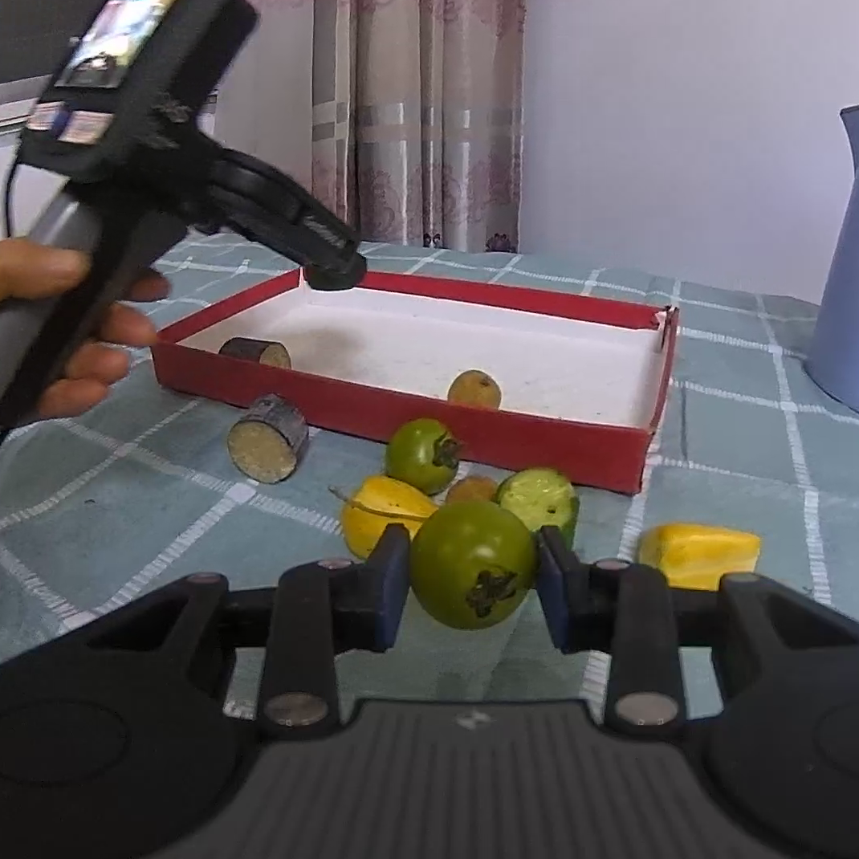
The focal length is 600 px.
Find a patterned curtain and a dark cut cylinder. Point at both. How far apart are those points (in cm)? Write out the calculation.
Patterned curtain: at (427, 60), depth ≈ 99.2 cm
Dark cut cylinder: at (266, 437), depth ≈ 27.1 cm
Difference in the image plane ≈ 63.7 cm
Depth difference = 99.2 - 27.1 = 72.1 cm
Straight-line distance = √(difference in the image plane² + depth difference²) = √(63.7² + 72.1²) = 96.2 cm
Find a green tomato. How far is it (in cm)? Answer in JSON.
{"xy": [475, 573], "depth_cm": 12.8}
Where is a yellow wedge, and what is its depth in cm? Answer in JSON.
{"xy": [698, 554], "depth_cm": 20.9}
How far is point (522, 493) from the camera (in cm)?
22.6
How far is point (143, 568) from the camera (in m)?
0.219
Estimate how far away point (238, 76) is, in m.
0.890
